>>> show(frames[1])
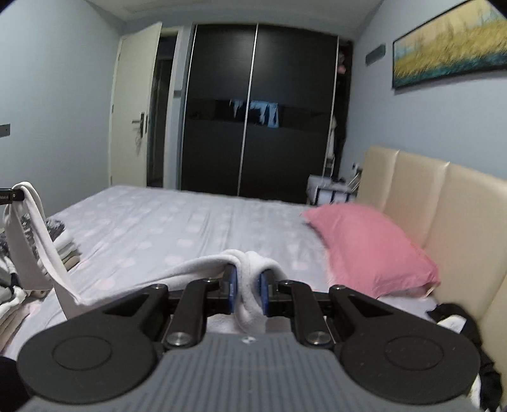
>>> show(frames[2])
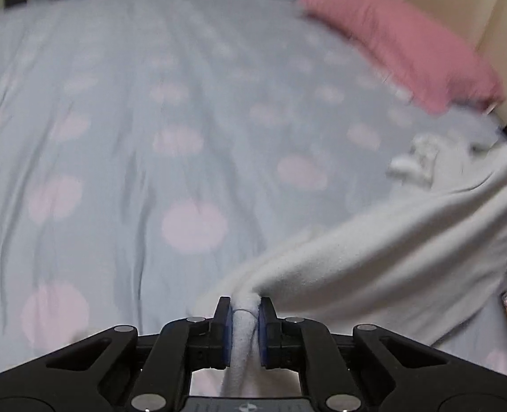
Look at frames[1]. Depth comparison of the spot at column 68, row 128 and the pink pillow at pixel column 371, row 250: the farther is the spot at column 68, row 128.
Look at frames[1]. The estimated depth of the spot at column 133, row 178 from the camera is eight feet.
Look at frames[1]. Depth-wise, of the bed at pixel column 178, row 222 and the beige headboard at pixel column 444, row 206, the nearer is the beige headboard.
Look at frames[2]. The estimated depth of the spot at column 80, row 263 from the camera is one foot.
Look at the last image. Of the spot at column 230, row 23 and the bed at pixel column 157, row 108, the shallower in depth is the bed at pixel column 157, row 108.
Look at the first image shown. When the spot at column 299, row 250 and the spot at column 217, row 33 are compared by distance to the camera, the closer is the spot at column 299, row 250.
